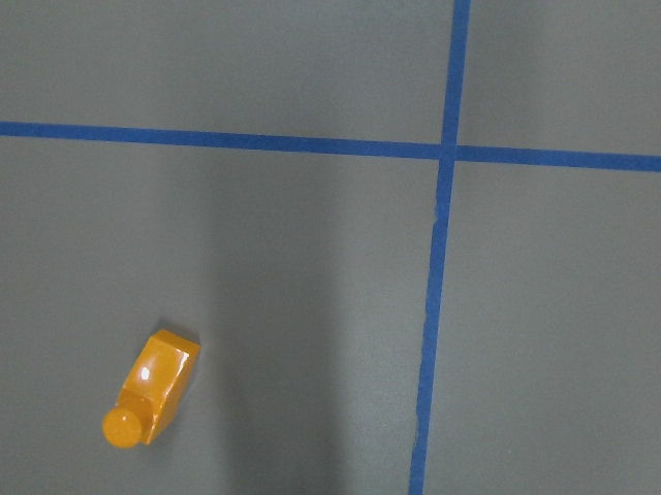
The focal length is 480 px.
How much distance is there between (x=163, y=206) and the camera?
33.4 centimetres

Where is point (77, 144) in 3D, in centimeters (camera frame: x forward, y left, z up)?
(33.6, 17.9, 7.1)

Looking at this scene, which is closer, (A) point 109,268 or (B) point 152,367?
(B) point 152,367

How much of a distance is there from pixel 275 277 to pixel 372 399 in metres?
0.109

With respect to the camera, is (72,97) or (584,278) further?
(72,97)

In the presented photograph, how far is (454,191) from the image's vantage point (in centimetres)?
31.2

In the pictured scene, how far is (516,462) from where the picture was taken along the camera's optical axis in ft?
1.080

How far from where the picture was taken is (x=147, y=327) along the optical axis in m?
0.346

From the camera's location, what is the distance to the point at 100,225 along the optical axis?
0.341 metres

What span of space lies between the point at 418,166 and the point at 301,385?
0.566ft

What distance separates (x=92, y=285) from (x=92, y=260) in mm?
18

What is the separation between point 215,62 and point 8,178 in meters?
0.174

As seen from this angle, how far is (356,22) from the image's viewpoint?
30.6cm

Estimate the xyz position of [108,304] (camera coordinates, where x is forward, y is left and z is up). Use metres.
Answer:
(0.347, 0.162, -0.043)

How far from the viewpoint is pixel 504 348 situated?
1.054 feet

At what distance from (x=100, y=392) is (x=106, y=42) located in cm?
25.1

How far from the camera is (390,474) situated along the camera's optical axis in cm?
34.0

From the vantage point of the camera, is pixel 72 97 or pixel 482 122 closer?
pixel 482 122

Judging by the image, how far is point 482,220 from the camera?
12.32 inches

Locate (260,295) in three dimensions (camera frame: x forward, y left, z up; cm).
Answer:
(33.4, 5.0, -3.5)

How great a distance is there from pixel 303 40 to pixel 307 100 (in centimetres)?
3.8
